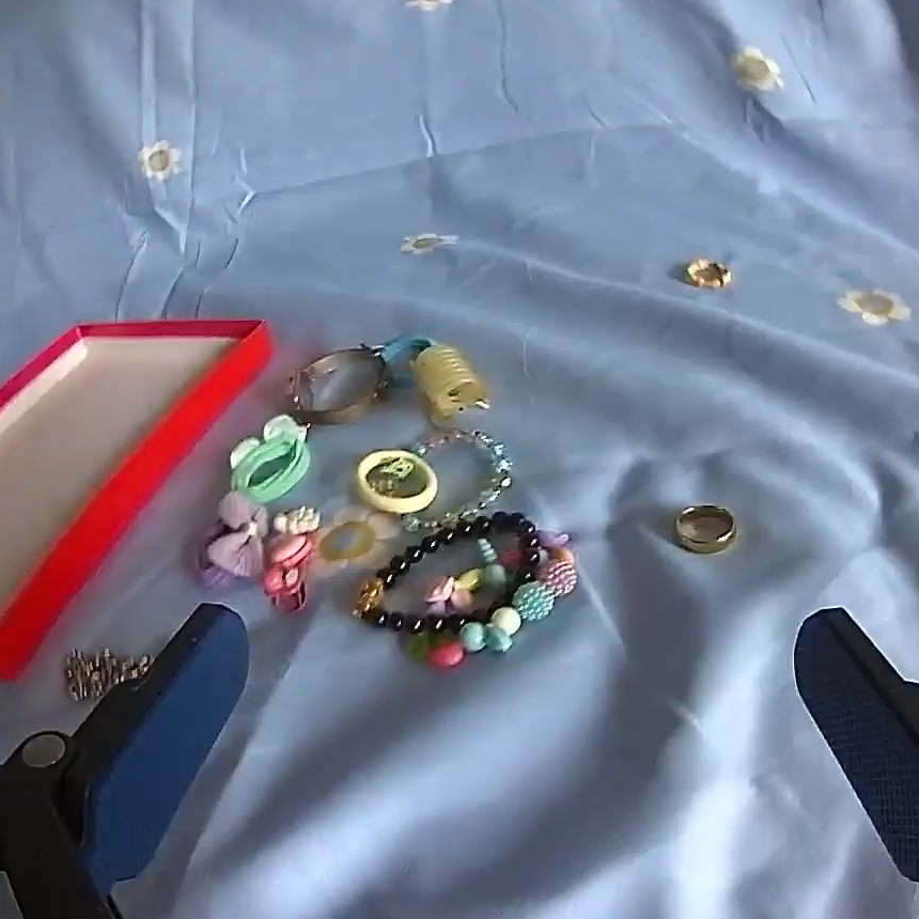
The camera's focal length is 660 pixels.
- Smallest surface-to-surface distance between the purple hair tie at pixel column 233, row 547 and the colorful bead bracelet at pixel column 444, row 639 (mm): 58
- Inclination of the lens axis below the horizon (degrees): 38
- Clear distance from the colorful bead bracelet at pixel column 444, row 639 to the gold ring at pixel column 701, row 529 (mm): 50
